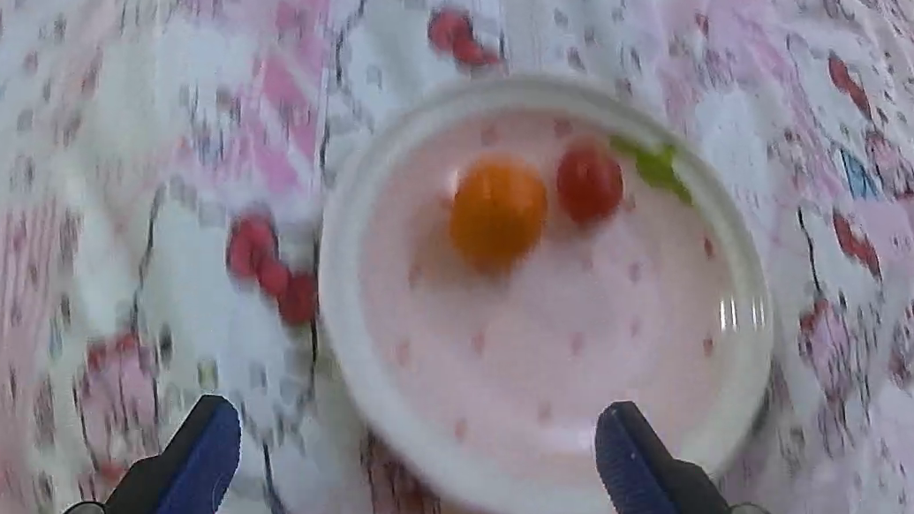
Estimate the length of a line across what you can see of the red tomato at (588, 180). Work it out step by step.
True size ~ 3.7 cm
Edge pixels: (581, 140), (597, 223)
Size in pixels = sqrt((597 - 581)**2 + (223 - 140)**2) = 85 px
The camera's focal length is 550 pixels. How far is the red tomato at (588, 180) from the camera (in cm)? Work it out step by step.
Depth = focal length * true size / size in pixels = 550 * 3.7 / 85 = 23.9 cm
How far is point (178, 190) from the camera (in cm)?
18.8
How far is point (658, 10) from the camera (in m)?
0.302
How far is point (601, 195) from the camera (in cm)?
22.3
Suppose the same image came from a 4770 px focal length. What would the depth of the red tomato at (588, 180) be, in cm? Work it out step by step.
Depth = focal length * true size / size in pixels = 4770 * 3.7 / 85 = 207.6 cm
